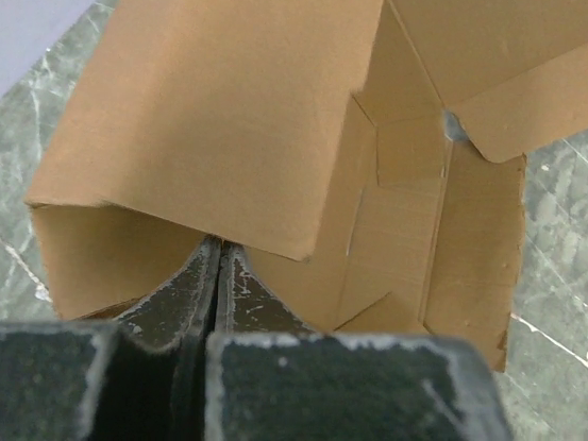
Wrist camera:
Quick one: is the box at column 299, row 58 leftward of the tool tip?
No.
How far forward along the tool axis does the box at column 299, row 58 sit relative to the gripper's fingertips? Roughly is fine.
41 millimetres.
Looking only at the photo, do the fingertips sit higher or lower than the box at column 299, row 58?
Lower.
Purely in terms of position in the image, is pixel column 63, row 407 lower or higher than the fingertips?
Lower.
